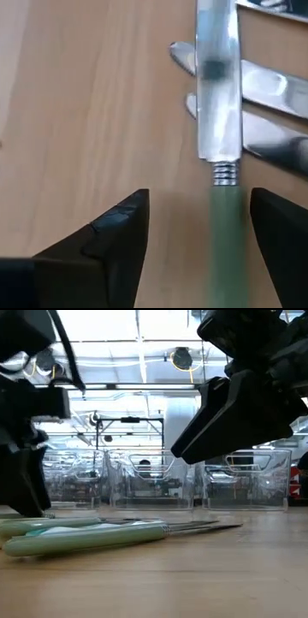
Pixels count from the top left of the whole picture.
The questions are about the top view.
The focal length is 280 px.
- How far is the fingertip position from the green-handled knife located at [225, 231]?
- 0.014 m
